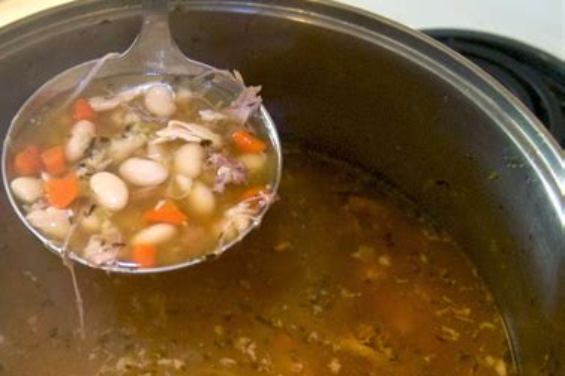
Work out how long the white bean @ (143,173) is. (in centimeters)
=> 1.6
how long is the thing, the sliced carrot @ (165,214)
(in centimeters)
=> 1.4
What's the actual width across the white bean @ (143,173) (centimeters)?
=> 0.9
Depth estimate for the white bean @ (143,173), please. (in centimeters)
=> 44.9
